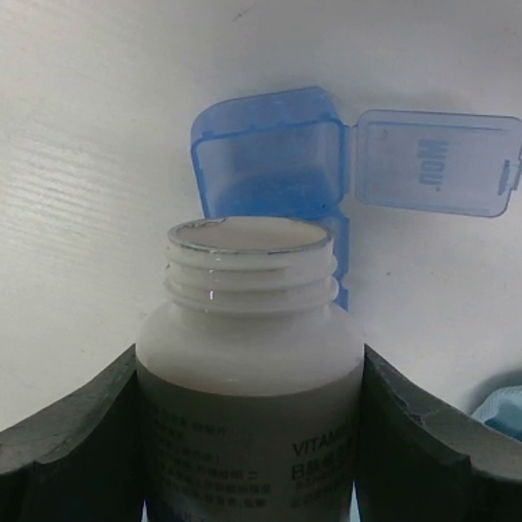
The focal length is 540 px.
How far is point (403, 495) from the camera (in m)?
0.090
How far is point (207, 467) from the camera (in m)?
0.102
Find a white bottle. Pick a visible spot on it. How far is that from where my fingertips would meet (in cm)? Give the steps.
Where the fingertips would meet: at (252, 351), depth ≈ 14.9 cm
White bottle: at (251, 357), depth ≈ 9.8 cm
Forward = object depth - fingertip depth = 9.8 - 14.9 = -5.1 cm
Right of the fingertips ≈ 0.0 cm
Down from the fingertips ≈ -0.5 cm
Distance = √(forward² + right² + down²) = √((-5.1)² + 0.0² + (-0.5)²) = 5.1 cm
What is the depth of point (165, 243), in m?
0.177
